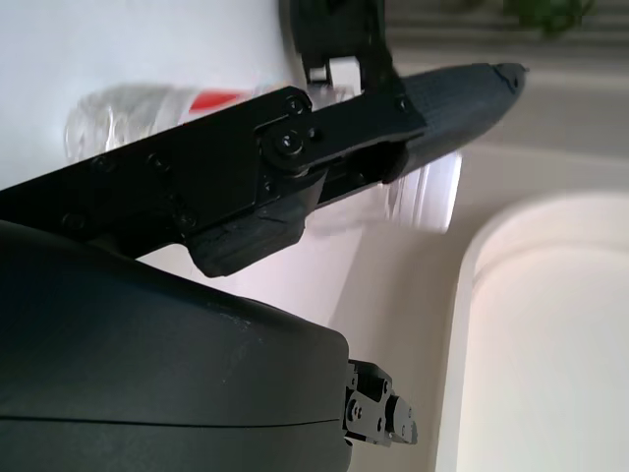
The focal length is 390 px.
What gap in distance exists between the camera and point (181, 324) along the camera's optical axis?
2.38 inches

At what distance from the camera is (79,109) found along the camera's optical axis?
0.553 ft

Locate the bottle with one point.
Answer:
[127,113]

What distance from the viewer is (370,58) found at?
0.285 metres

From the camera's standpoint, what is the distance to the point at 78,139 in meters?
0.167

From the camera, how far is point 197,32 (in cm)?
22.9

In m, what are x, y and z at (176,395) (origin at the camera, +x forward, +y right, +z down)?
(0.059, -0.023, 0.024)

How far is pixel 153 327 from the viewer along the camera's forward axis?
0.057m

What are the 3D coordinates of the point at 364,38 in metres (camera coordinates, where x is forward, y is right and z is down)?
(0.279, 0.030, -0.144)

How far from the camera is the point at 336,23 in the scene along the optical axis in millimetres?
277

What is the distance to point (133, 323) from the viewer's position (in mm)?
55
